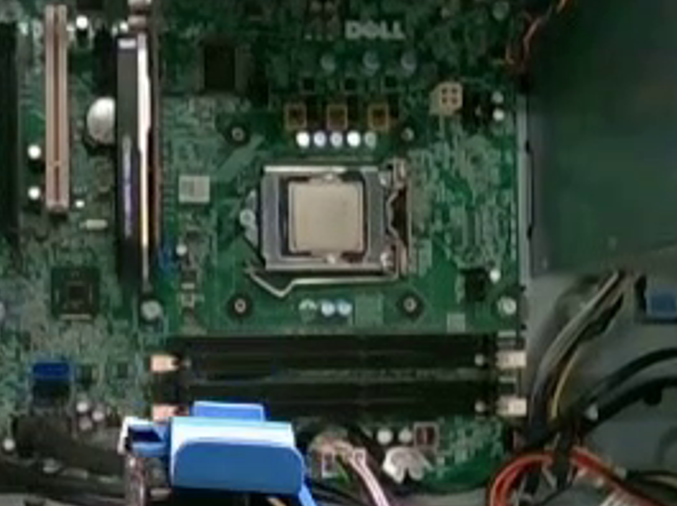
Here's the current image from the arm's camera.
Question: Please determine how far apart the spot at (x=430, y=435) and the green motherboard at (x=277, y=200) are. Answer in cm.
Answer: 12.1

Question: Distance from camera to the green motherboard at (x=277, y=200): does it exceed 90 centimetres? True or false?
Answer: false

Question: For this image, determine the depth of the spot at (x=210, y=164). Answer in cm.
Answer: 44.6

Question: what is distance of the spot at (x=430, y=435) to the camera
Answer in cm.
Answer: 44.5

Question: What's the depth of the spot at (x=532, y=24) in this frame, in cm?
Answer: 48.1

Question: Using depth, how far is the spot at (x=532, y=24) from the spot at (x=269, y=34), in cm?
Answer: 11.6

